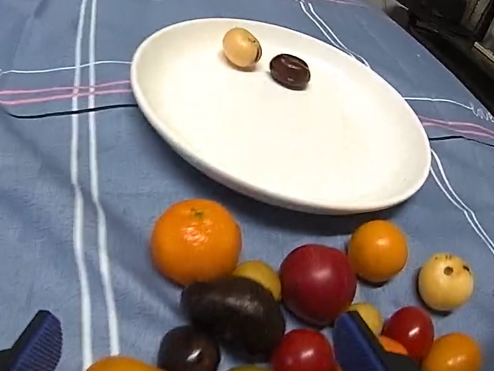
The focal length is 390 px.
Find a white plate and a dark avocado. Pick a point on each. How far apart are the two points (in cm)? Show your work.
White plate: pixel (338, 147), depth ~ 30.3 cm
Dark avocado: pixel (236, 310), depth ~ 15.9 cm
Gap in the image plane ~ 13.7 cm
Depth gap = 30.3 - 15.9 = 14.4 cm
Straight-line distance = sqrt(gap in the image plane**2 + depth gap**2) = sqrt(13.7**2 + 14.4**2) = 19.9 cm
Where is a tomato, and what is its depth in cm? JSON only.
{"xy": [303, 356], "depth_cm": 16.1}
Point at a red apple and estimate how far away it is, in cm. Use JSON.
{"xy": [317, 279], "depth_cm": 18.2}
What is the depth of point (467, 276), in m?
0.196
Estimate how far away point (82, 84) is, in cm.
30.7
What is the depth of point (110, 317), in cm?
18.5
